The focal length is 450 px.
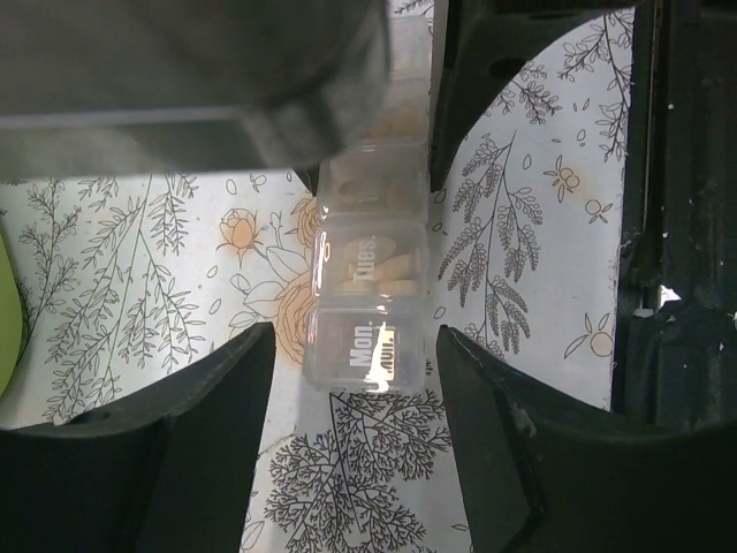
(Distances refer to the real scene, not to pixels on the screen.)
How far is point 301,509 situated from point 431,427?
0.186ft

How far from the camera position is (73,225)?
21.5 centimetres

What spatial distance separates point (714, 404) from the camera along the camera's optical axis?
151 millimetres

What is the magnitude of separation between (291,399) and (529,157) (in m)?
0.134

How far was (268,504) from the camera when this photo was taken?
0.551 ft

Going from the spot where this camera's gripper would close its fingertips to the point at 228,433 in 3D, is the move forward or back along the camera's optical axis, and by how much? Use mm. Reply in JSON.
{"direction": "back", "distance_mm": 49}

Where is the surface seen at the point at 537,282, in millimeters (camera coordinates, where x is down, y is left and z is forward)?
(1, -66, 168)

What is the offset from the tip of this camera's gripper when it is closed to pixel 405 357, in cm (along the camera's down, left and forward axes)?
(0.9, -1.8, 0.8)

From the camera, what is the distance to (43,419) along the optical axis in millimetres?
194

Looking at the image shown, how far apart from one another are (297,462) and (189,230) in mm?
110

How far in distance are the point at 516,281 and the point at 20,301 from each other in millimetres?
223

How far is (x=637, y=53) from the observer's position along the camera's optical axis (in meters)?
0.183

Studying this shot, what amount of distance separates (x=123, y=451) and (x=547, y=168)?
0.173m

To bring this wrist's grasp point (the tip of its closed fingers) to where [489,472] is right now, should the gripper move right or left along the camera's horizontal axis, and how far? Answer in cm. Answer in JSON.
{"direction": "right", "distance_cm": 2.8}

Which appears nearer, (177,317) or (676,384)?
(676,384)

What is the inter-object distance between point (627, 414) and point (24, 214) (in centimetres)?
27.9

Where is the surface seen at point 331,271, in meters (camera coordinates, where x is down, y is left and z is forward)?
(-0.004, 0.011, 0.170)

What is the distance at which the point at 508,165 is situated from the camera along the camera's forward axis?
18.1cm

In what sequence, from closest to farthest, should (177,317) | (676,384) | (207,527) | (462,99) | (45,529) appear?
1. (45,529)
2. (207,527)
3. (462,99)
4. (676,384)
5. (177,317)

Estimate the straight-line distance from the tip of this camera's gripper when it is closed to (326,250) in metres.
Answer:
0.039

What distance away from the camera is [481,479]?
99 mm

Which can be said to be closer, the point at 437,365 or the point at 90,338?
the point at 437,365

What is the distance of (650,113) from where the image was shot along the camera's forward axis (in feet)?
0.581

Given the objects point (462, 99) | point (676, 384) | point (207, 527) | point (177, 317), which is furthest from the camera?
point (177, 317)

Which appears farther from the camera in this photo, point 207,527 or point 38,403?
point 38,403

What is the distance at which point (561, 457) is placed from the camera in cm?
6.1

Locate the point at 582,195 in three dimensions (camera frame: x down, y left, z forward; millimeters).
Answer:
(-33, -86, 173)
